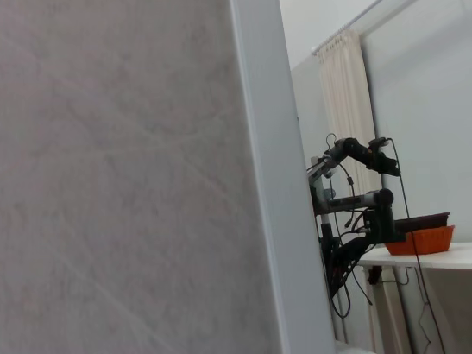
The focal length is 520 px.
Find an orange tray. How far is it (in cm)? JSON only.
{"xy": [431, 241], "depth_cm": 215.6}
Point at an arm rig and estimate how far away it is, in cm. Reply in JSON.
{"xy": [342, 258], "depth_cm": 184.1}
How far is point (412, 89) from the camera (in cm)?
270.5
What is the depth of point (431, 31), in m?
2.569
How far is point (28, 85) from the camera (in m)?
0.531
